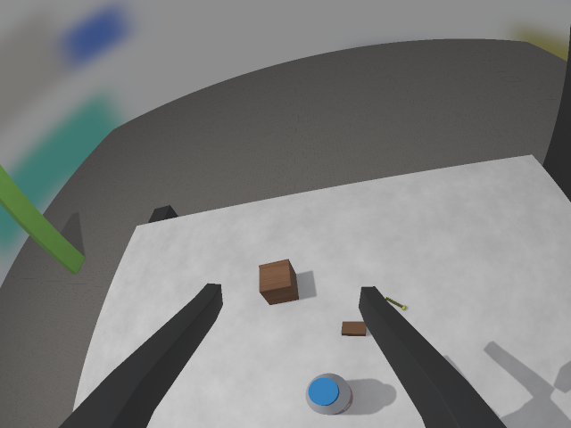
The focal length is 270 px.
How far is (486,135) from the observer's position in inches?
57.50

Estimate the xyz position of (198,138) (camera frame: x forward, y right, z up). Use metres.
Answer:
(2.654, -0.922, 0.799)

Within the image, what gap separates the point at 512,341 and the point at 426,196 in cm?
31.9

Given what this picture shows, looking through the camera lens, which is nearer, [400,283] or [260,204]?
[400,283]

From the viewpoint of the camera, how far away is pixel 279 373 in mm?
339

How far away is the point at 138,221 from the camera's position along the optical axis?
1.911 m

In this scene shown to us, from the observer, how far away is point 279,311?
0.410 metres

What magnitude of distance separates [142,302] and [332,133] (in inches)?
70.67

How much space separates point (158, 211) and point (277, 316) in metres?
1.312

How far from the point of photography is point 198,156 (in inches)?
92.31

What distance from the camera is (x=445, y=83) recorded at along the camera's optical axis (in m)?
2.135

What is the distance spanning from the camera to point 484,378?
0.237 m

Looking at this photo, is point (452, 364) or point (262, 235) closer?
point (452, 364)

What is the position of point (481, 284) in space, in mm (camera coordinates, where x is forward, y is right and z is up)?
(328, 305, -111)

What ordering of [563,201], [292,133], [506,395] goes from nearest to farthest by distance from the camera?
[506,395], [563,201], [292,133]

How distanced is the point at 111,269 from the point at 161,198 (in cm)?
71.5

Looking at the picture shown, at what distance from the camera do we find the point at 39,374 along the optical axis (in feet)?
3.529

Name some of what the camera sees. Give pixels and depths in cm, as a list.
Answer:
- bolt [396,303]: 35.6 cm
- bottle [328,394]: 21.8 cm
- block [353,328]: 34.4 cm
